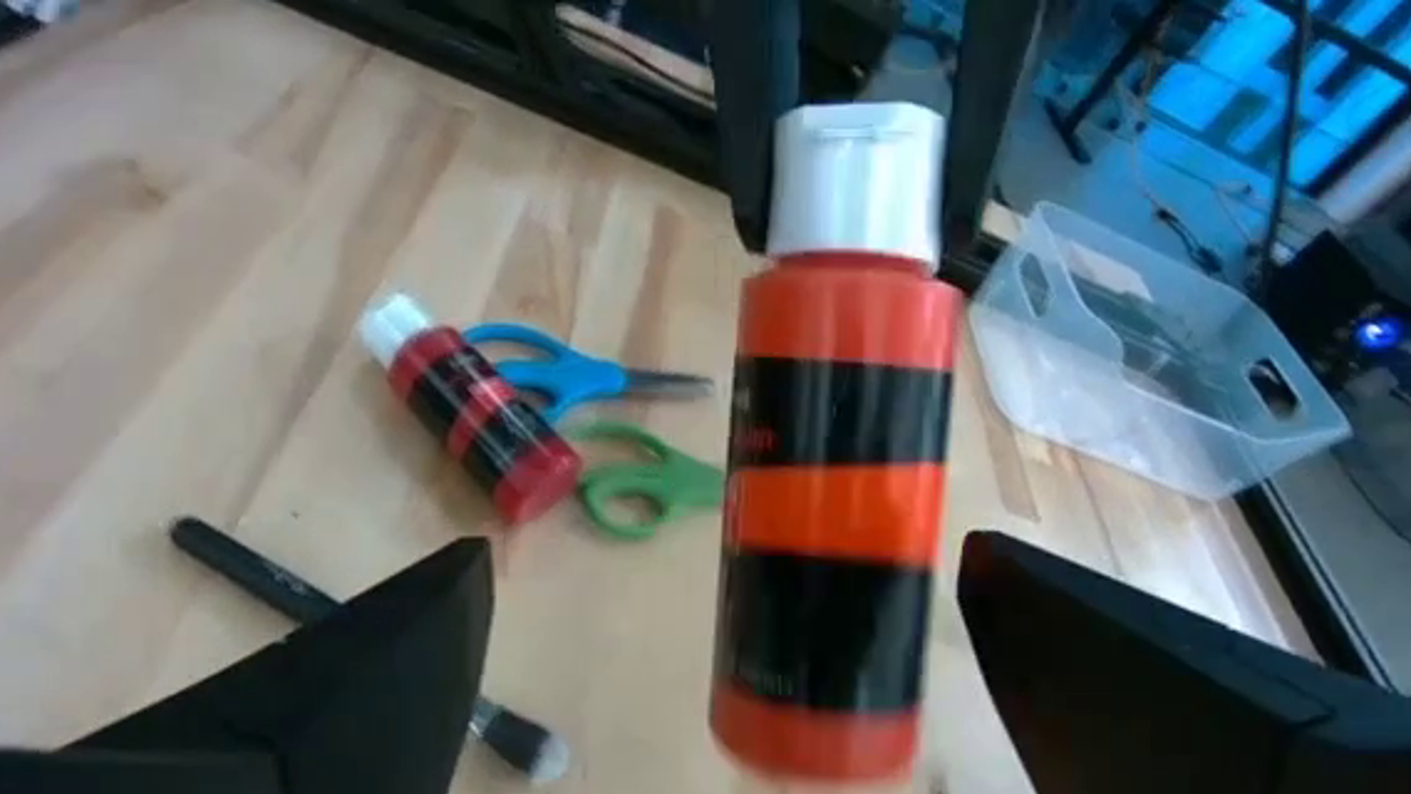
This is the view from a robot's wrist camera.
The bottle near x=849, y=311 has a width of 3.1 centimetres.
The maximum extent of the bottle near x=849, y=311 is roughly 9.7 centimetres.
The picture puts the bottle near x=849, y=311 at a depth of 11.1 centimetres.
